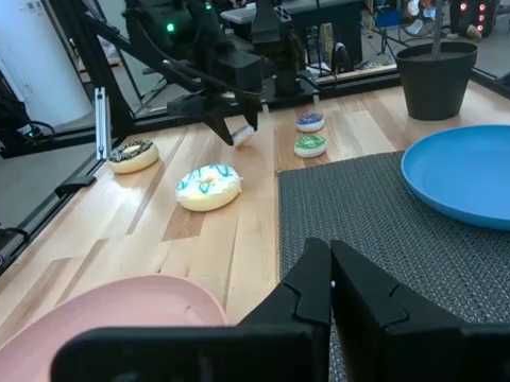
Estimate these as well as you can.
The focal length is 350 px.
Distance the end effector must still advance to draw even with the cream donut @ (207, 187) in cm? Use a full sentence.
Moving straight along its axis, the tool tip reaches the level of the cream donut @ (207, 187) after 30.7 cm.

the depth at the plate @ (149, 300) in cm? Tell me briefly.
The depth of the plate @ (149, 300) is 30.3 cm.

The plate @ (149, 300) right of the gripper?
No.

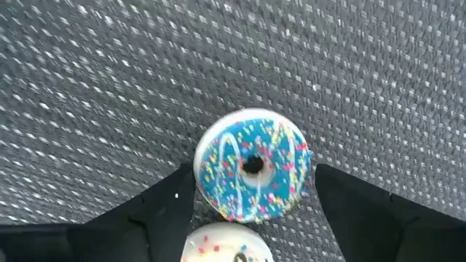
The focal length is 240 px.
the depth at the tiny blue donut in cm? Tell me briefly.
The depth of the tiny blue donut is 9.8 cm.

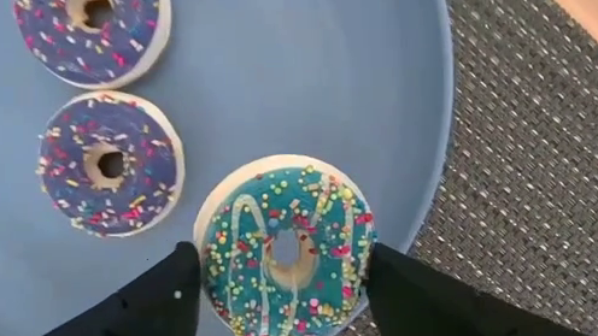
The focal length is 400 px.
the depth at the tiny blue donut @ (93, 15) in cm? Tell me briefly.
The depth of the tiny blue donut @ (93, 15) is 13.0 cm.

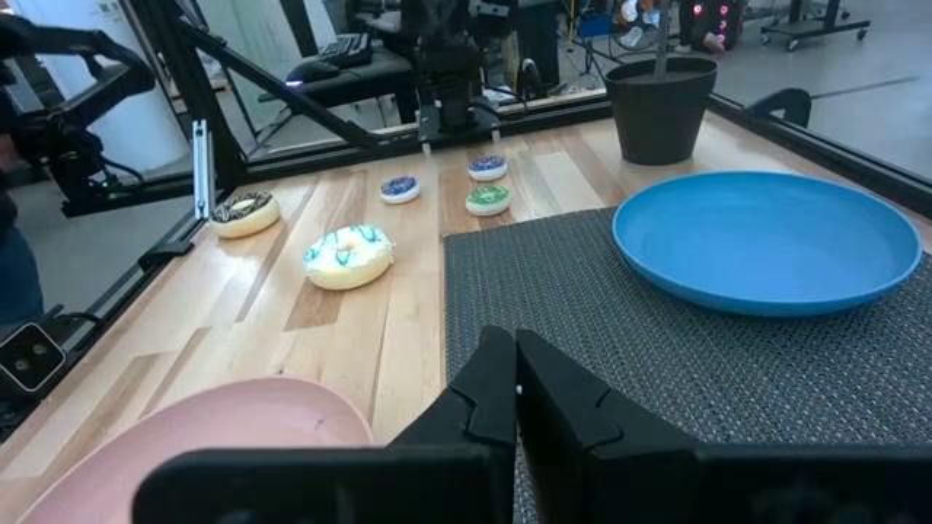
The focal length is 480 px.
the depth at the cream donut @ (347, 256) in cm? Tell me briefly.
The depth of the cream donut @ (347, 256) is 42.7 cm.

